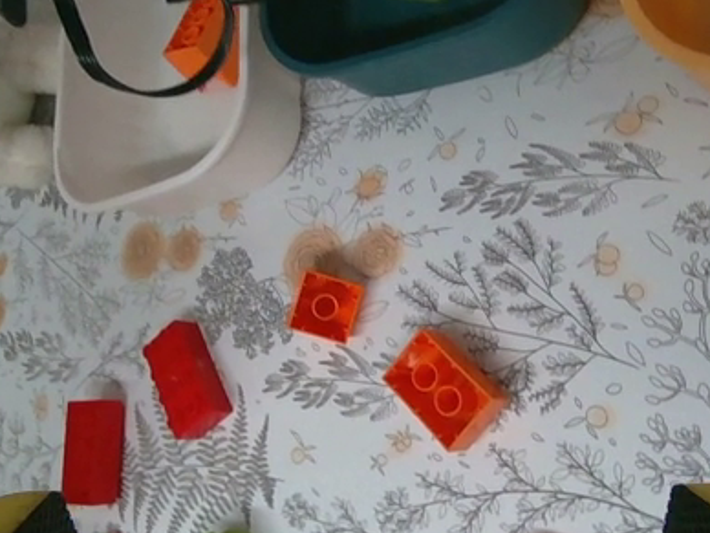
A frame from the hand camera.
Q: To place the orange lego at (202, 32) at the horizontal centre of the image, should we move it left or right?
A: right
Q: which way do i move the gripper sideways to get away from the white tub at (158, 140)?
A: right
Q: In this photo, which way must the orange lego at (202, 32) travel vertically to reach the white tub at (158, 140): up or down?
A: down
